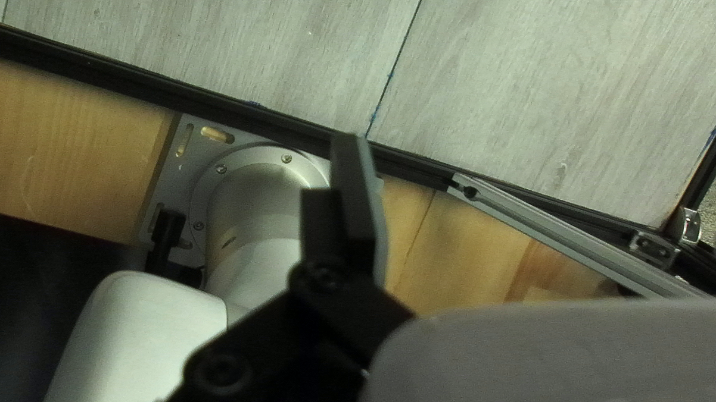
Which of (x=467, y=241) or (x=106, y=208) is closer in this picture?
(x=106, y=208)

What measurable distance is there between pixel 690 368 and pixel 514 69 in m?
0.50

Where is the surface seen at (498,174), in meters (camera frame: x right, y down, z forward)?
(0.121, -0.024, 0.581)

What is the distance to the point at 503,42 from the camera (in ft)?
1.76

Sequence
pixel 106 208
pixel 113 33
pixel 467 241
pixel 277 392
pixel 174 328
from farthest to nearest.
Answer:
pixel 467 241 > pixel 106 208 > pixel 113 33 > pixel 174 328 > pixel 277 392

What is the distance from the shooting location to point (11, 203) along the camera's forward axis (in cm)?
50.2

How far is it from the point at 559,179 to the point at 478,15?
0.556ft

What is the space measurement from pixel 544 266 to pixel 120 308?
0.45 m

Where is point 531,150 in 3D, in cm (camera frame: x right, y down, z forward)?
(15.0, -4.5, 57.9)

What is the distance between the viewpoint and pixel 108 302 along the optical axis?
275mm

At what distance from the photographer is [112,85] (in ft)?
1.56

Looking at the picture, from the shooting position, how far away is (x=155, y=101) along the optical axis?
0.49 meters

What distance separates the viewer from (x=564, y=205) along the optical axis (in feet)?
1.98

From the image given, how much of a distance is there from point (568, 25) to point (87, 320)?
1.449ft

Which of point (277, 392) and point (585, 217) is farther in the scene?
point (585, 217)

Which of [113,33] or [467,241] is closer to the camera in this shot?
[113,33]

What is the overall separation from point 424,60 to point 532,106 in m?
0.11

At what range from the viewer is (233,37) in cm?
49.0

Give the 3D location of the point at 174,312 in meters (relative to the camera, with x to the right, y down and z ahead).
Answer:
(-0.080, 0.048, 0.275)

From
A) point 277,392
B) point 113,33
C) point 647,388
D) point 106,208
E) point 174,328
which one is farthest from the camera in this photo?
point 106,208

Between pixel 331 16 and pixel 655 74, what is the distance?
287 millimetres

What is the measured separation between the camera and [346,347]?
0.10 metres

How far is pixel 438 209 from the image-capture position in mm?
580
